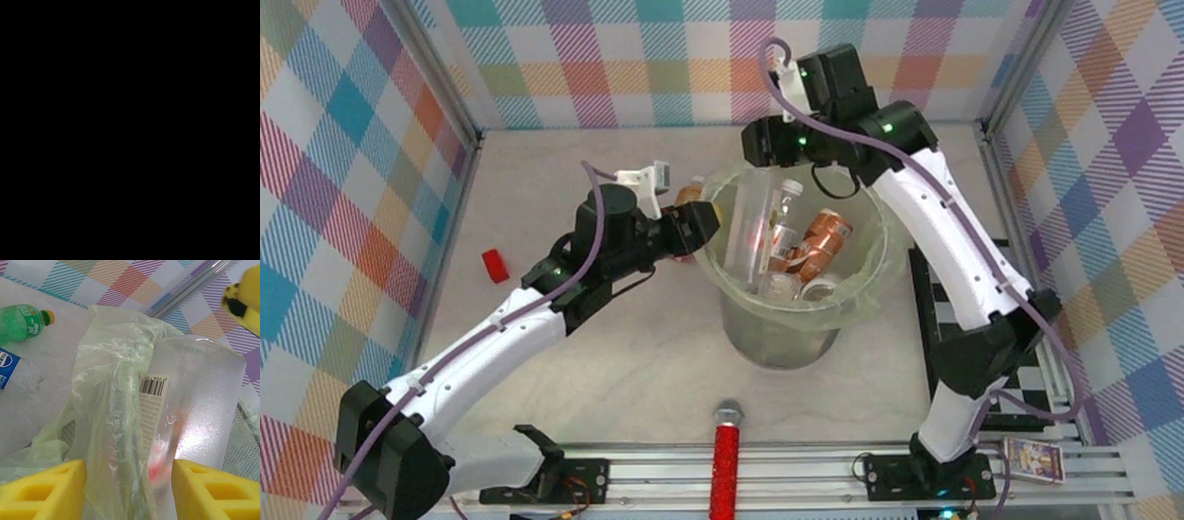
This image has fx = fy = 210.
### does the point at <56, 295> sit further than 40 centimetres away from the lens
Yep.

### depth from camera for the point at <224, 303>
About 15.9 centimetres.

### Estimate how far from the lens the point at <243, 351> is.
About 65.6 centimetres.

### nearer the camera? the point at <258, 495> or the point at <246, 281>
The point at <258, 495>.

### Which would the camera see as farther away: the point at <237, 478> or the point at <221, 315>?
The point at <221, 315>.

